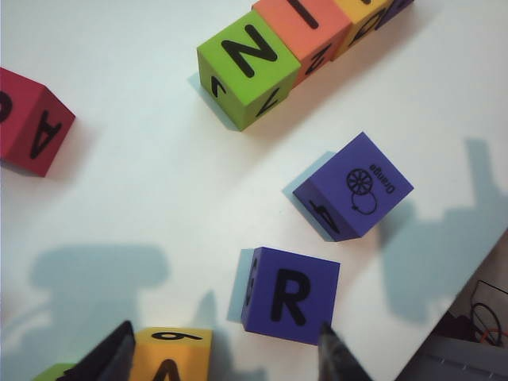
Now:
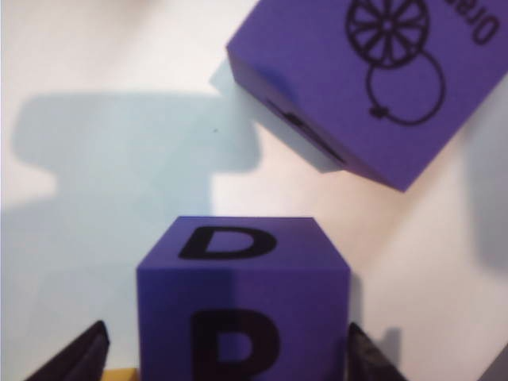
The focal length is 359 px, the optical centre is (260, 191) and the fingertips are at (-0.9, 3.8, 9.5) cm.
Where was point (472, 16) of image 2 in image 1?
[386, 184]
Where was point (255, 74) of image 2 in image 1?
[309, 189]
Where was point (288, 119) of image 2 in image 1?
[316, 211]
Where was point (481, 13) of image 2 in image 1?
[389, 184]
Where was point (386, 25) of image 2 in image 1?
[359, 182]
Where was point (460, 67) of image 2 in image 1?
[382, 199]
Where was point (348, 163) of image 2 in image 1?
[340, 231]
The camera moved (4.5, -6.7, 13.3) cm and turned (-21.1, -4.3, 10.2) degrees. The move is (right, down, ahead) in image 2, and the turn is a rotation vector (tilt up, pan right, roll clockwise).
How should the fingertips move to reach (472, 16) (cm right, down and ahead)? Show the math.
Same point in image 1: (386, 184)
Lens distortion: small
With the camera's turn undone = (386, 184) rotated by (21.1, 4.3, -10.2) degrees = (414, 14)
Parallax in x = 414 - 472 = -58 px
Pixels from centre = 414 - 260 = 154 px
Depth = (focal length * move right - pixels from centre * move ahead) / parallax = (359 * 4.5 - 154 * 13.3) / (-58) = (1615.5 - 2048.2) / (-58) = -432.7 / (-58) = 7.5 cm
Right of the camera = (x - centre x) * depth / focal length = (472 - 260) * 7.5 / 359 = 4.4 cm
Down from the camera = (y - centre y) * depth / focal length = (16 - 191) * 7.5 / 359 = -3.7 cm
From the fingertips = (right, down, depth) - fingertips = (4.4, -3.7, 7.5) - (-0.9, 3.8, 9.5) = (5.3, -7.5, -2.0) cm
Between the fingers? no
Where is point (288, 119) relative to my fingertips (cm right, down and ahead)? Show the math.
Same point in image 1: (316, 211)
Lens distortion: small
With the camera's turn undone = (316, 211) rotated by (21.1, 4.3, -10.2) degrees = (338, 61)
Parallax in y = 61 - 119 = -58 px
Pixels from centre = 61 - 191 = -130 px
Depth = (focal length * move down - pixels from centre * move ahead) / parallax = (359 * (-6.7) - (-130) * 13.3) / (-58) = (-2405.3 - (-1729)) / (-58) = -676.3 / (-58) = 11.7 cm
Right of the camera = (x - centre x) * depth / focal length = (288 - 260) * 11.7 / 359 = 0.9 cm
Down from the camera = (y - centre y) * depth / focal length = (119 - 191) * 11.7 / 359 = -2.3 cm
From the fingertips = (right, down, depth) - fingertips = (0.9, -2.3, 11.7) - (-0.9, 3.8, 9.5) = (1.8, -6.1, 2.2) cm
Between the fingers? no
